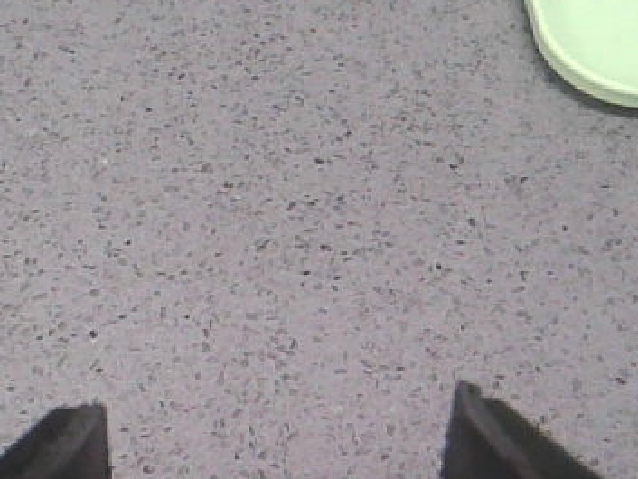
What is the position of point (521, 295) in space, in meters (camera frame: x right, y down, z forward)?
(0.061, 0.017, 0.270)

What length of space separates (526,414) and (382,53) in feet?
0.461

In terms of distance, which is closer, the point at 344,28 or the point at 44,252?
the point at 44,252

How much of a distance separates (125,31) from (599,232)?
176 millimetres

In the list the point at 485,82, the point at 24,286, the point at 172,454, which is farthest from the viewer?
the point at 485,82

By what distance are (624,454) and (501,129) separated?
0.115 metres

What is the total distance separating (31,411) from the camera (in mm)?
235

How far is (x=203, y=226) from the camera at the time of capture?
10.71 inches

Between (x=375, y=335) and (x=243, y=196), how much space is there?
0.204 ft

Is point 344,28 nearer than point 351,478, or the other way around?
point 351,478

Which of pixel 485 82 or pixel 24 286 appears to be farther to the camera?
pixel 485 82

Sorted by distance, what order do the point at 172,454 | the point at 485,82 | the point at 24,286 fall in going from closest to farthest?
the point at 172,454 < the point at 24,286 < the point at 485,82

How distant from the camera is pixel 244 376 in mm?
246

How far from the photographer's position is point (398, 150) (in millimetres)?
296

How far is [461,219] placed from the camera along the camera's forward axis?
0.929ft

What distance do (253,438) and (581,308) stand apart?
0.106 m

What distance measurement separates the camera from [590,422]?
0.249 metres

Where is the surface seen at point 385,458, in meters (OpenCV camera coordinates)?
(0.018, 0.058, 0.237)

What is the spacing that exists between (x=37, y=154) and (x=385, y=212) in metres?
0.113

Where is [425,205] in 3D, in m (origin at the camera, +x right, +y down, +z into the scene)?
(0.034, -0.011, 0.285)

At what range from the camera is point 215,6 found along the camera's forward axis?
326 millimetres

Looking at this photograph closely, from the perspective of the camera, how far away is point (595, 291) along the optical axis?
0.273m

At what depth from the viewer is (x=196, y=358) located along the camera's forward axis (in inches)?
9.74
